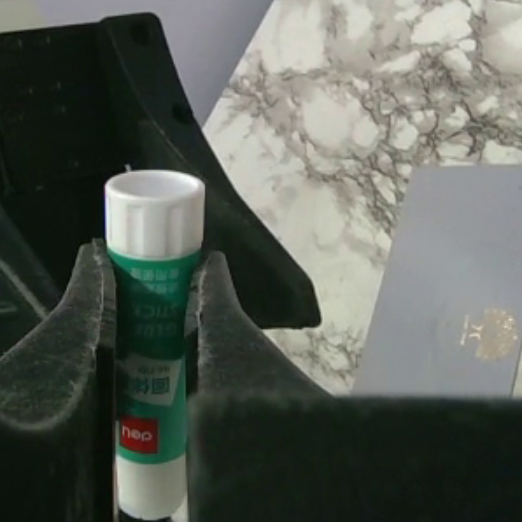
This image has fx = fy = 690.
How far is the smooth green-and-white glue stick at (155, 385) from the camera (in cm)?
13.6
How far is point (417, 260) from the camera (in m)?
0.469
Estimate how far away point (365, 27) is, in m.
0.623
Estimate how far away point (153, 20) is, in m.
0.236
